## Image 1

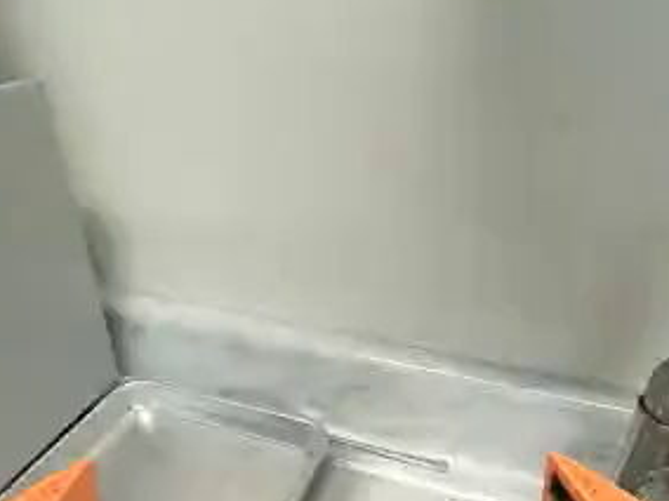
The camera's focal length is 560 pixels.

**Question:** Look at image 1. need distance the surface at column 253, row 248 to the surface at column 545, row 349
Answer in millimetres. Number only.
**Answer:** 274

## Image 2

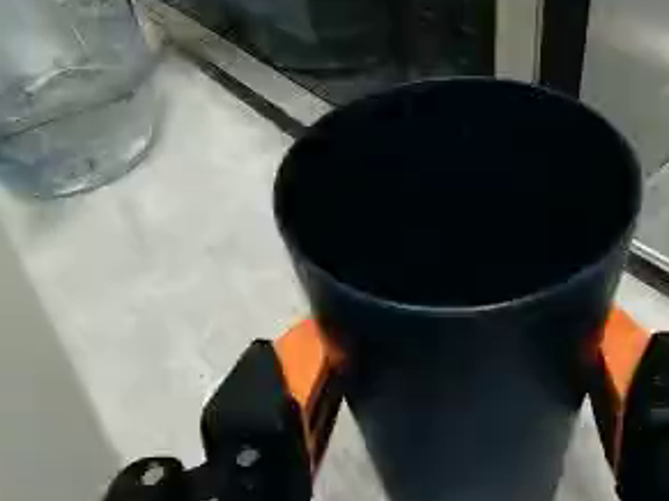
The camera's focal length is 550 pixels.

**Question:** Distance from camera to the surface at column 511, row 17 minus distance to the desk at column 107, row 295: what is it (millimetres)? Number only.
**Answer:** -180

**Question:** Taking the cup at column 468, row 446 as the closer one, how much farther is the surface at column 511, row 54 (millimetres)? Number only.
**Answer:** 66

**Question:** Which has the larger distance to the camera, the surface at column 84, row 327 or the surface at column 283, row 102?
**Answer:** surface at column 283, row 102

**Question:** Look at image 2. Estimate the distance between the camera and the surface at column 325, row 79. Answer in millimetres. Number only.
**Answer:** 354

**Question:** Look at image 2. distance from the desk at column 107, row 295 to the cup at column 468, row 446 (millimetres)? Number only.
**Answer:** 289

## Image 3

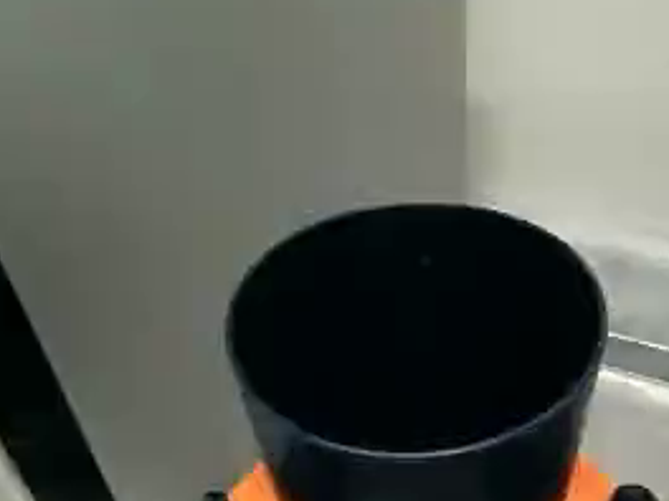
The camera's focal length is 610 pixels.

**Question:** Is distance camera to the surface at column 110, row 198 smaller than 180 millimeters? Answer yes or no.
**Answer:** no

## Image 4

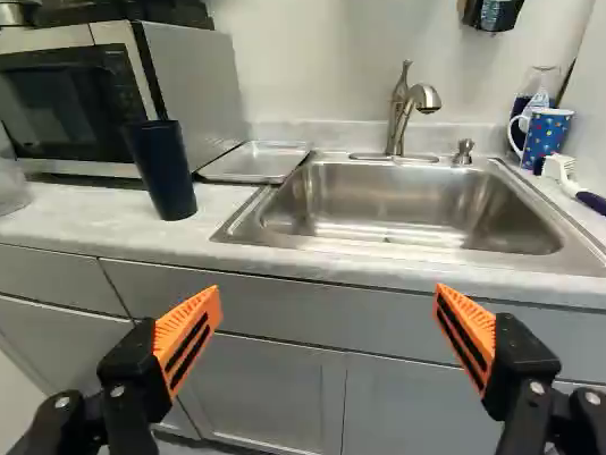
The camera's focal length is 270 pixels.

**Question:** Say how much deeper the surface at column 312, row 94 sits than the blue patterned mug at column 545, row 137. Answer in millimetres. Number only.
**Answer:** 254

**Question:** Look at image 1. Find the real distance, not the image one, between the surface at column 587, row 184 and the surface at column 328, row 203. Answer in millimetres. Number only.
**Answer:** 197

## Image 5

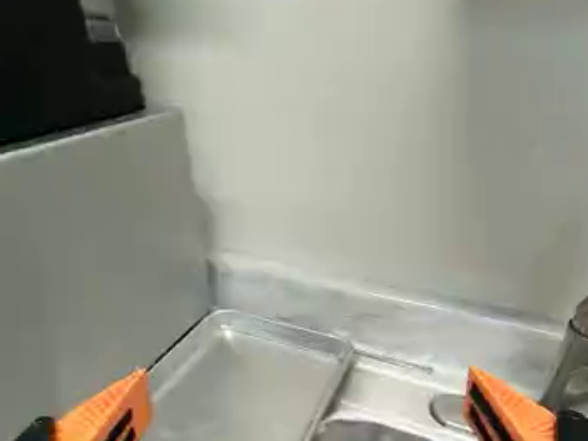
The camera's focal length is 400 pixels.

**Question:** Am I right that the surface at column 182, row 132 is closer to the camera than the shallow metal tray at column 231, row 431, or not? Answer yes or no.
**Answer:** no

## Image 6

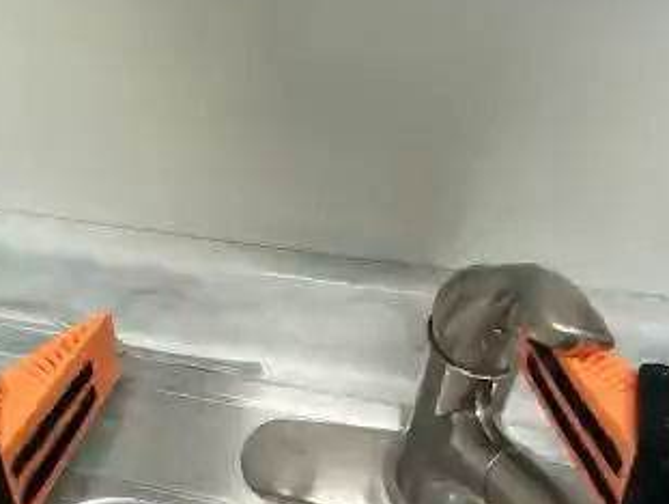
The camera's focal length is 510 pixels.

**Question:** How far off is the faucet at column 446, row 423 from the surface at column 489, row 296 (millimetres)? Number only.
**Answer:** 83

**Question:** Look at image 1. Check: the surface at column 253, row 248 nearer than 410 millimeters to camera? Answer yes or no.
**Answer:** no

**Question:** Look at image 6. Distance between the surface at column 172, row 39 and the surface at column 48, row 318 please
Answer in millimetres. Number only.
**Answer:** 277

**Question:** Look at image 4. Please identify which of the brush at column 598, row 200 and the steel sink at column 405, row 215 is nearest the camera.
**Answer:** brush

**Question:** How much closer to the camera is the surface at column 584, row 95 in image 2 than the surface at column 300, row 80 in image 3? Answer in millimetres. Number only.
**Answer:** 118

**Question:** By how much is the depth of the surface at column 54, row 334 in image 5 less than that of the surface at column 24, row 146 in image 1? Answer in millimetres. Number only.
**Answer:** 61

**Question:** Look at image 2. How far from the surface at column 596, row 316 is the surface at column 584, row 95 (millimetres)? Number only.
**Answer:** 145

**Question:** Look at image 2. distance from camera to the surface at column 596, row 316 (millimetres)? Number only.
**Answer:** 110

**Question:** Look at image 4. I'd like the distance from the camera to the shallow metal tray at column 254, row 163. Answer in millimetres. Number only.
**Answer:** 794

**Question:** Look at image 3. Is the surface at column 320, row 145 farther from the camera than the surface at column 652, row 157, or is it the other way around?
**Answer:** surface at column 652, row 157

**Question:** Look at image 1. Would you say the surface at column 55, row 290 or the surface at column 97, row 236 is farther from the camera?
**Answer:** surface at column 97, row 236

